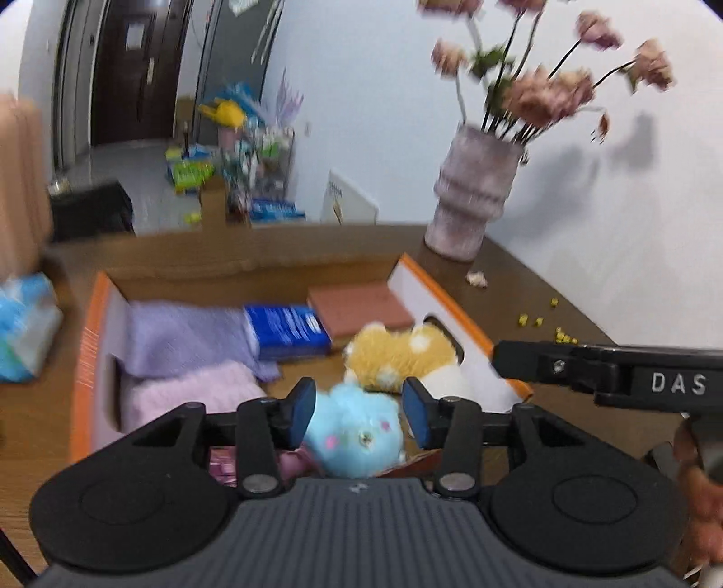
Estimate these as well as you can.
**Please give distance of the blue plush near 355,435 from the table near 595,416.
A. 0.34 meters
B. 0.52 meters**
A.

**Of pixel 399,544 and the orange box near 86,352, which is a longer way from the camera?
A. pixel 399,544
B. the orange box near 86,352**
B.

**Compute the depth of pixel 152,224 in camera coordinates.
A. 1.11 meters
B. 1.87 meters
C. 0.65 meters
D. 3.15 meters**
B.

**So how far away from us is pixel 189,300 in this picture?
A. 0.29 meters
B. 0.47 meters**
A.

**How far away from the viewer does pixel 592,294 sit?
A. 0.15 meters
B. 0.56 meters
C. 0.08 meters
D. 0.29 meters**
B.

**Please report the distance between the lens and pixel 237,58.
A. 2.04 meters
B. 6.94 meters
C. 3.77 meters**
A.

